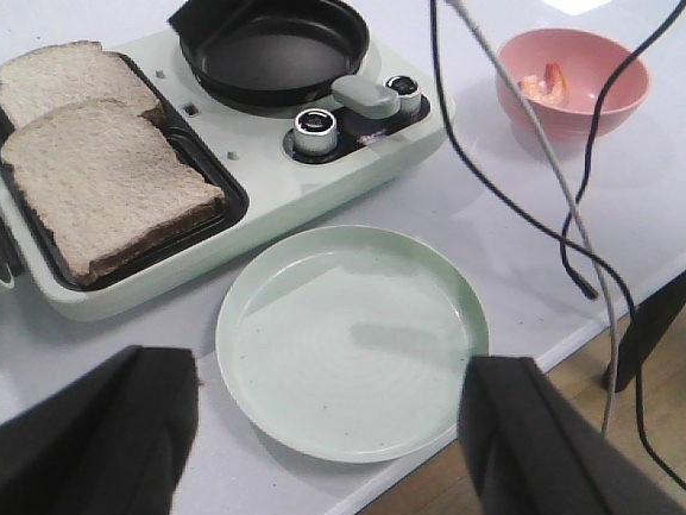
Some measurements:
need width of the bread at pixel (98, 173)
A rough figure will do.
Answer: 10 centimetres
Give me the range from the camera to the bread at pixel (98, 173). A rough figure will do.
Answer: 40 centimetres
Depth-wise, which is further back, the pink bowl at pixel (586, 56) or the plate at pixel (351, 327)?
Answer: The pink bowl
